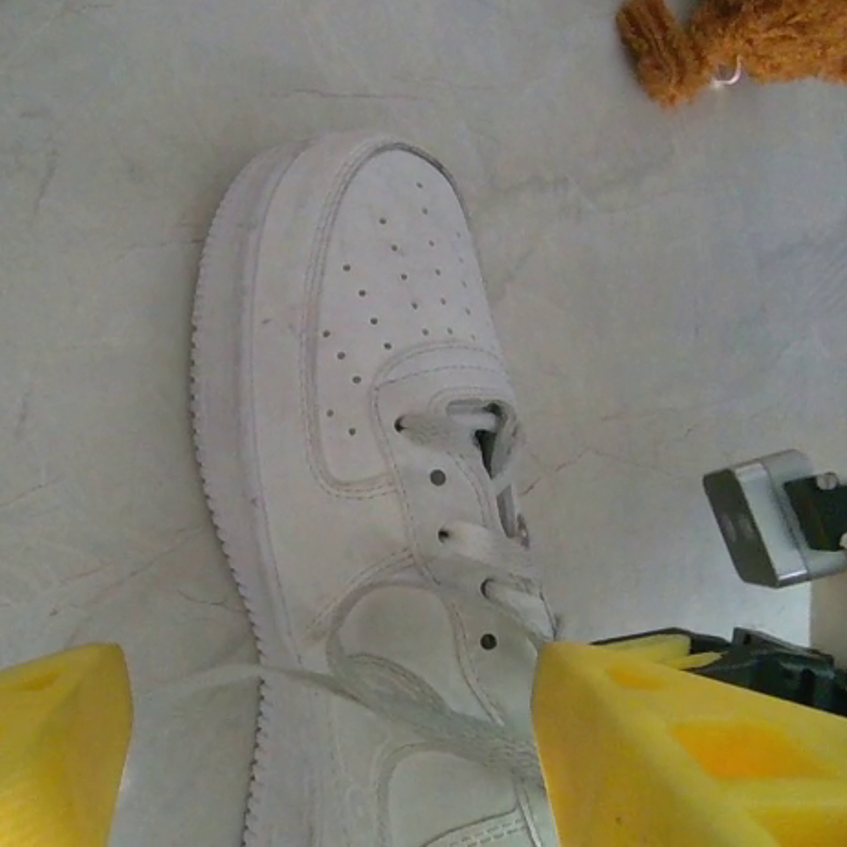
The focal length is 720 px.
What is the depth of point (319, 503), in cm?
17.3
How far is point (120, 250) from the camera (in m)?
0.195
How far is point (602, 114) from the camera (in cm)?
33.5
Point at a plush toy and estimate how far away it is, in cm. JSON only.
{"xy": [772, 22], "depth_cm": 35.8}
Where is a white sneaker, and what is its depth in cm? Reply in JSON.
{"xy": [354, 406], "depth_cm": 16.8}
